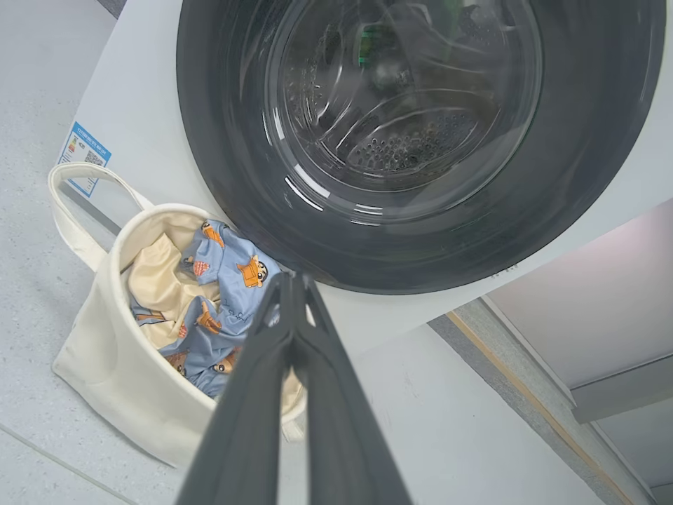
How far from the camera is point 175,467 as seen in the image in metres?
0.461

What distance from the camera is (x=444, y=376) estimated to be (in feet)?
4.132

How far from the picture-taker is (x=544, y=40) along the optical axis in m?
0.342

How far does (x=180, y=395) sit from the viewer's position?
329 mm

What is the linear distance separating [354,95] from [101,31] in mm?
945

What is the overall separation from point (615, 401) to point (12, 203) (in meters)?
2.498

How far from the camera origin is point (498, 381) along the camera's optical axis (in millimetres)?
1505

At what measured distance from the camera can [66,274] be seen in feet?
1.612

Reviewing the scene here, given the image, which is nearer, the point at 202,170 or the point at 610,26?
the point at 610,26

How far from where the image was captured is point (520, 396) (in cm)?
152.3

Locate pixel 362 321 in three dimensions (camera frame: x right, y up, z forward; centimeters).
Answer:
(4.4, -12.0, 60.1)

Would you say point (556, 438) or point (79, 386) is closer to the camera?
point (79, 386)

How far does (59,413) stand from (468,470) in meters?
1.067

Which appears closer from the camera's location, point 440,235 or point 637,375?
point 440,235

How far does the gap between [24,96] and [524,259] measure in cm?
92.5

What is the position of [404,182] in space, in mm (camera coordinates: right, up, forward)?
(92, 94, 476)

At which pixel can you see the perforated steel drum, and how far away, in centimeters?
(409,147), 45.4 centimeters

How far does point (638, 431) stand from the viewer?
194.8cm
